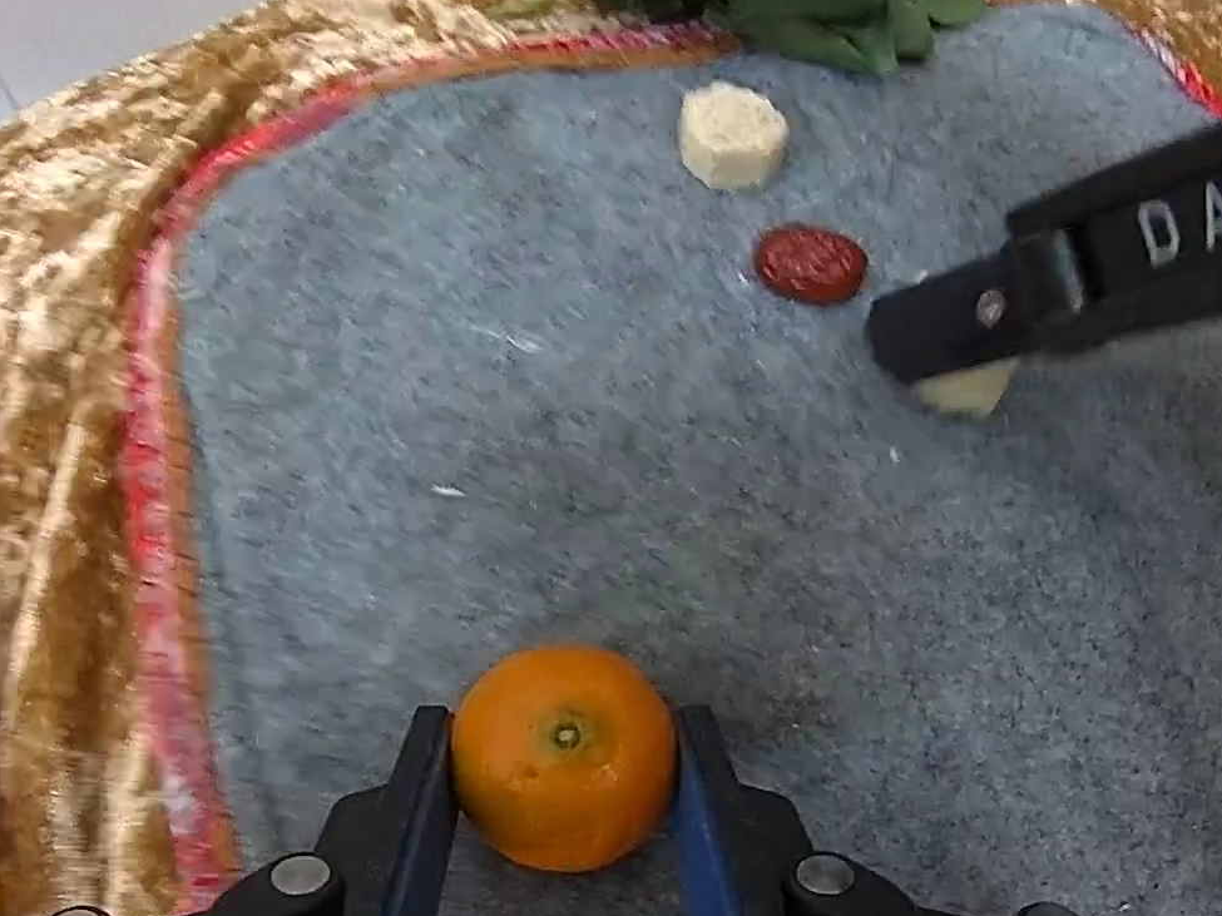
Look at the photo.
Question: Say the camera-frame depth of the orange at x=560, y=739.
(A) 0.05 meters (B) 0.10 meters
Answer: (B) 0.10 meters

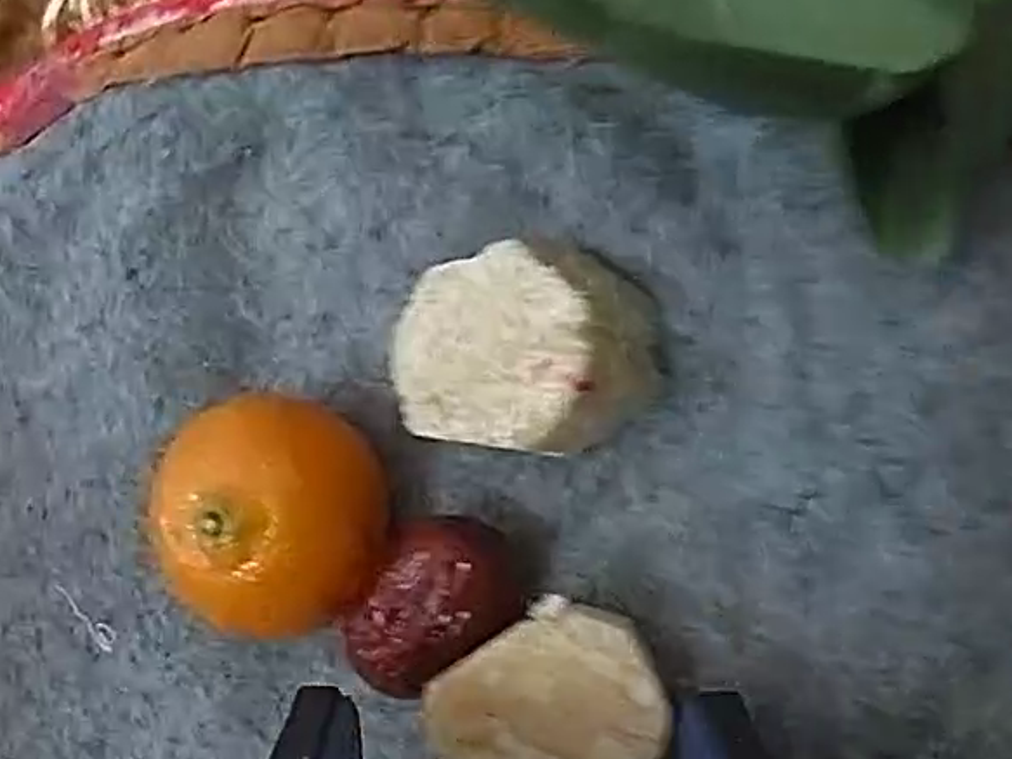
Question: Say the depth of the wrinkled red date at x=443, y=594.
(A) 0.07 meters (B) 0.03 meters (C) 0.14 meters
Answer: (C) 0.14 meters

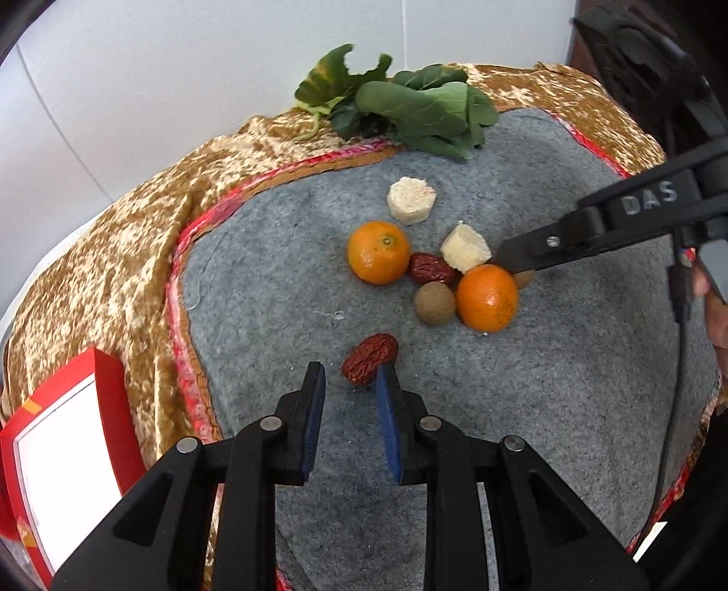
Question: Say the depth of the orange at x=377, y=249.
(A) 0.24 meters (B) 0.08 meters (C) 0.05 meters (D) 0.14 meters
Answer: (D) 0.14 meters

